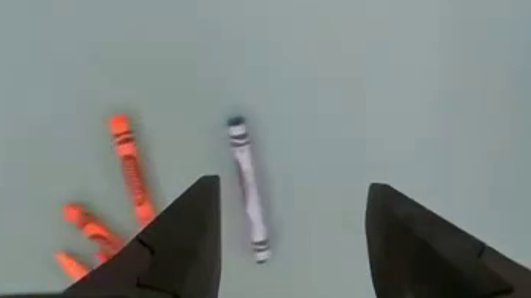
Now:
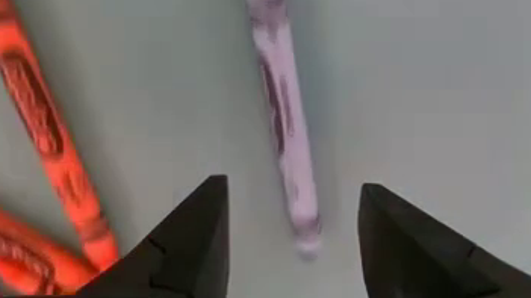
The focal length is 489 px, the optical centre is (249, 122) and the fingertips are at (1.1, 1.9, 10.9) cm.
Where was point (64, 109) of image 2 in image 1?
[147, 183]
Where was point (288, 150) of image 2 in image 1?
[249, 202]
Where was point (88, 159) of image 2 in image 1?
[155, 208]
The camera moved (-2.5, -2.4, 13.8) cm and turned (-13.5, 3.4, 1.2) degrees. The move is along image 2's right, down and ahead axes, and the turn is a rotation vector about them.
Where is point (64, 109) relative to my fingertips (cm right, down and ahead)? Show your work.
Match in image 1: (147, 183)
Lens distortion: small
With the camera's turn undone = (147, 183) rotated by (13.5, -3.4, -1.2) degrees = (117, 70)
Disparity in x = 117 - 64 = 53 px
Pixels from centre = 117 - 249 = -132 px
Depth = (focal length × move right - pixels from centre × move ahead) / disparity = (489 × (-2.5) - (-132) × 13.8) / 53 = (-1222.5 - (-1821.6)) / 53 = 599.1 / 53 = 11.3 cm
Right of the camera = (x - centre x) × depth / focal length = (64 - 249) × 11.3 / 489 = -4.3 cm
Down from the camera = (y - centre y) × depth / focal length = (109 - 122) × 11.3 / 489 = -0.3 cm
Offset = (right, down, depth) - fingertips = (-4.3, -0.3, 11.3) - (1.1, 1.9, 10.9) = (-5.4, -2.2, 0.4) cm
Would the fingertips close on that exact spot? no
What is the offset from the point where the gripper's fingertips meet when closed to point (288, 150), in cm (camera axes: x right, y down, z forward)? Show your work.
Match in image 1: (249, 202)
Lens distortion: small
With the camera's turn undone = (249, 202) rotated by (13.5, -3.4, -1.2) degrees = (220, 86)
Disparity in x = 220 - 288 = -68 px
Pixels from centre = 220 - 249 = -29 px
Depth = (focal length × move right - pixels from centre × move ahead) / disparity = (489 × (-2.5) - (-29) × 13.8) / (-68) = (-1222.5 - (-400.2)) / (-68) = -822.3 / (-68) = 12.1 cm
Right of the camera = (x - centre x) × depth / focal length = (288 - 249) × 12.1 / 489 = 1.0 cm
Down from the camera = (y - centre y) × depth / focal length = (150 - 122) × 12.1 / 489 = 0.7 cm
Offset = (right, down, depth) - fingertips = (1.0, 0.7, 12.1) - (1.1, 1.9, 10.9) = (-0.1, -1.2, 1.2) cm
Would the fingertips close on that exact spot? no
